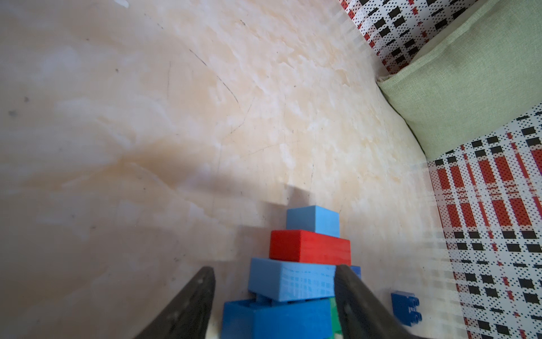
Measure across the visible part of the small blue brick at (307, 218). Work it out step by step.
Real span ≈ 4.4 cm
Endpoints: (286, 215), (339, 223)
Apparent span = √((339 - 286)² + (223 - 215)²) = 54 px
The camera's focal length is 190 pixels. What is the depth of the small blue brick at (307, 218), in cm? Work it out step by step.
Distance from the camera = focal length × real span / apparent span = 190 × 4.4 / 54 = 15.5 cm
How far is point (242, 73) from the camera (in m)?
0.17
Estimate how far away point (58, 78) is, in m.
0.09
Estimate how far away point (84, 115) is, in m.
0.09
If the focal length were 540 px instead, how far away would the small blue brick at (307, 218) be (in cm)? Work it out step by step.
Distance from the camera = focal length × real span / apparent span = 540 × 4.4 / 54 = 44.0 cm
